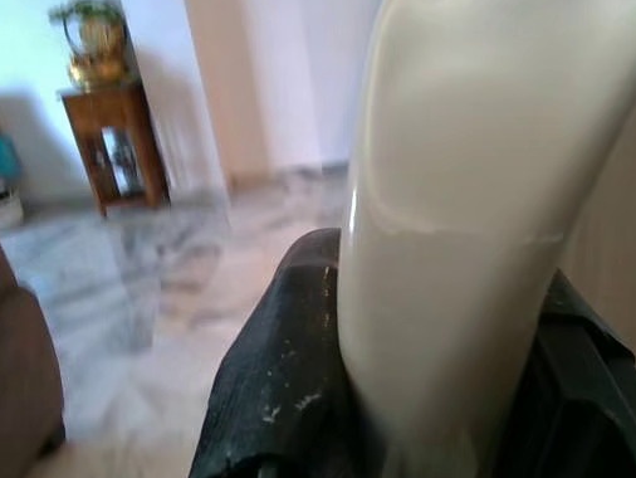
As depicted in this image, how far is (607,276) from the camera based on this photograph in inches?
37.07

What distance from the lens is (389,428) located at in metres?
0.062

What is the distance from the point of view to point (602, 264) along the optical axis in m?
0.934

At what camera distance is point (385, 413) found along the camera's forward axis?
0.061m

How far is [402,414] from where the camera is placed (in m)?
0.060

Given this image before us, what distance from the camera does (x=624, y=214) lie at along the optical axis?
90.1cm

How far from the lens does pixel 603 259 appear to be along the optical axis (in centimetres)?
93.1
